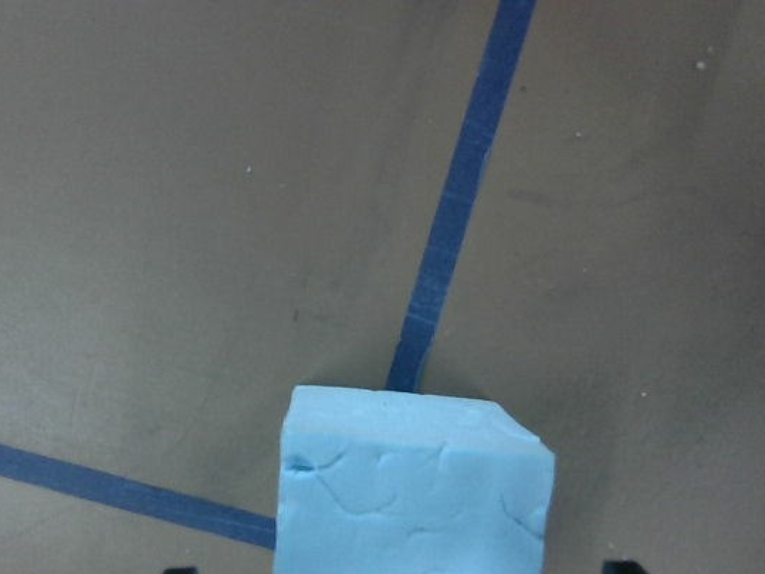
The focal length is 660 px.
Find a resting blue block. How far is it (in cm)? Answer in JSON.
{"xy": [416, 496], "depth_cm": 14.1}
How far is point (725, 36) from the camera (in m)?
0.186
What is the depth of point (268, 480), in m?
0.202
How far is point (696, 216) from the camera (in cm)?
19.2
